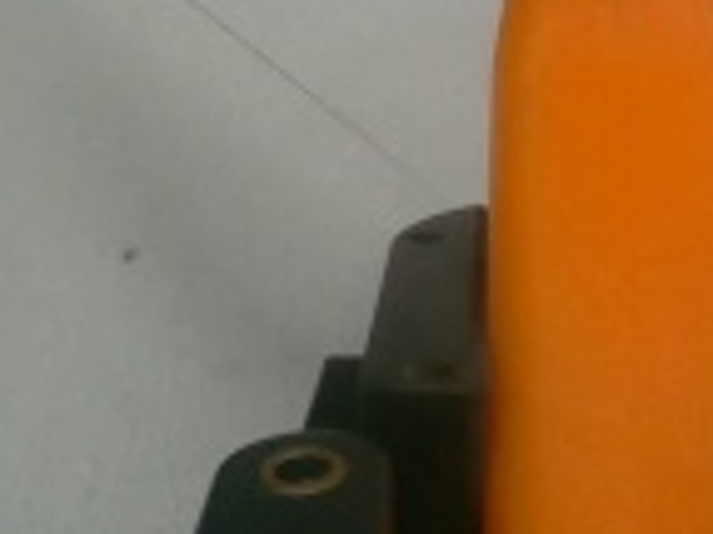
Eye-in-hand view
If I'm looking through this camera, how far away is the spot at pixel <496, 2>?
a: 40.7cm
b: 22.8cm
=> b
Camera-to-spot at pixel <286, 521> range?
a: 6.8cm
b: 57.0cm
c: 13.8cm
d: 28.0cm
=> a
Where along the depth axis is the spot at pixel <481, 511>, counting from the camera?
a: 13.5cm
b: 7.9cm
c: 22.9cm
d: 39.1cm
=> b
Looking at this photo, what's the depth of the spot at pixel <690, 406>?
a: 1.0cm
b: 7.8cm
c: 1.9cm
d: 3.9cm
=> b
Along the viewing direction, how far away is the spot at pixel <491, 361>?
a: 8.5cm
b: 18.5cm
=> a
How much distance lies between the spot at pixel <690, 406> and the spot at pixel <496, 2>, point to point?
a: 6.6cm
b: 16.4cm
c: 10.4cm
d: 25.9cm
=> b
